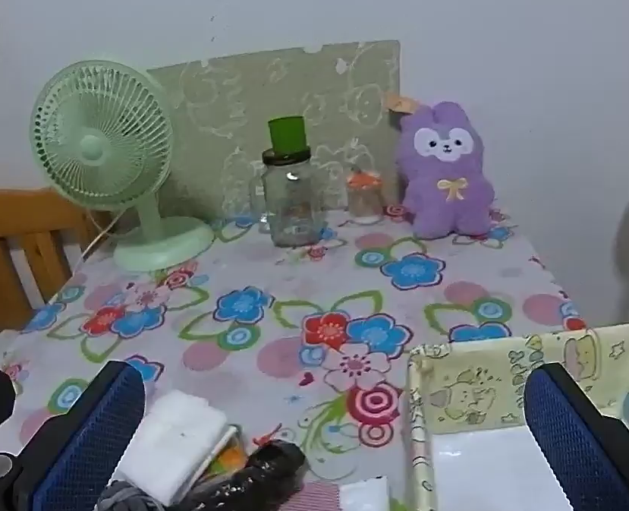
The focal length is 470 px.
Distance, the spot at pixel (573,119) to the spot at pixel (487,346)? Give it in millimetres. about 622 mm
Between the spot at pixel (589,452) and the spot at pixel (598,205), how far is it? Give it in millimetres. about 886 mm
Checking: how far is the spot at pixel (233,192) from the spot at pixel (527,473)? Give it in millimetres. about 673 mm
What distance separates the spot at pixel (598,205) from the camera? Give it in millimetres. about 791 mm
